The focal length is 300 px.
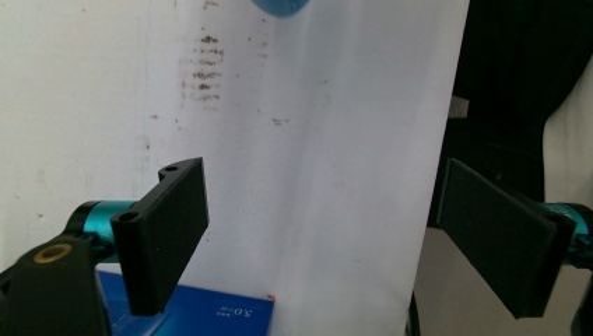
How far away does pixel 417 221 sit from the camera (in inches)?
12.07

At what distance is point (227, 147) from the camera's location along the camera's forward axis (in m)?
0.308

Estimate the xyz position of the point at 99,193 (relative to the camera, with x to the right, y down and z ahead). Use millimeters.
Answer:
(-212, 28, 324)

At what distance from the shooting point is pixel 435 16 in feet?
0.918

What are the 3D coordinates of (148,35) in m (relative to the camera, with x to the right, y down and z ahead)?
(-0.147, -0.131, 0.299)

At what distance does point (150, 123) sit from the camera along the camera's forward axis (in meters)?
0.311

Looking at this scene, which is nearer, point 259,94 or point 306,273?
point 259,94

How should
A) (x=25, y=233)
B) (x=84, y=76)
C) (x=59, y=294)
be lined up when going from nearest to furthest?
1. (x=59, y=294)
2. (x=84, y=76)
3. (x=25, y=233)

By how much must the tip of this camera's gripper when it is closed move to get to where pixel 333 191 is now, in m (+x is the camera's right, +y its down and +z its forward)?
(0.027, 0.021, 0.196)

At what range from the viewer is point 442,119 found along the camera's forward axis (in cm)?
29.2

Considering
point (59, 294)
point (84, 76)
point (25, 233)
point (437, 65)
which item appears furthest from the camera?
point (25, 233)

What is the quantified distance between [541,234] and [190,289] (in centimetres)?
33.3

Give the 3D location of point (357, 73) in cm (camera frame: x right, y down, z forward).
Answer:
(5.8, -9.1, 29.1)

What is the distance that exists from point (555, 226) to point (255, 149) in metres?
0.264

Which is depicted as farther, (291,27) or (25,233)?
(25,233)

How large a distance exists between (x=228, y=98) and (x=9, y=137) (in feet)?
0.800

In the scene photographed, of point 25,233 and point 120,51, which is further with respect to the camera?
point 25,233

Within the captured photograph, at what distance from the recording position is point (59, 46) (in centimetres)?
30.6

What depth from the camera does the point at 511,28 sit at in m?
0.368

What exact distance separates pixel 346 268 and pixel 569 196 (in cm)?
29.4

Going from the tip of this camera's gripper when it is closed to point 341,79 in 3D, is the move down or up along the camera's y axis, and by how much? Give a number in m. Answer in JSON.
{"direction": "up", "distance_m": 0.088}

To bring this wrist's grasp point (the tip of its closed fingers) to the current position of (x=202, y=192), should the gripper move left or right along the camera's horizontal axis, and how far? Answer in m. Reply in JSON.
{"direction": "left", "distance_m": 0.042}

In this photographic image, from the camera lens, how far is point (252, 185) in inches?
12.28

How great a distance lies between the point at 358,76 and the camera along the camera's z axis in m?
0.291

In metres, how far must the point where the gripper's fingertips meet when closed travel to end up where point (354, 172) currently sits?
0.198

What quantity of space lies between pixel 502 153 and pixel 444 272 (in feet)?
2.394

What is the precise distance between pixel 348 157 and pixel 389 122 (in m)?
0.052
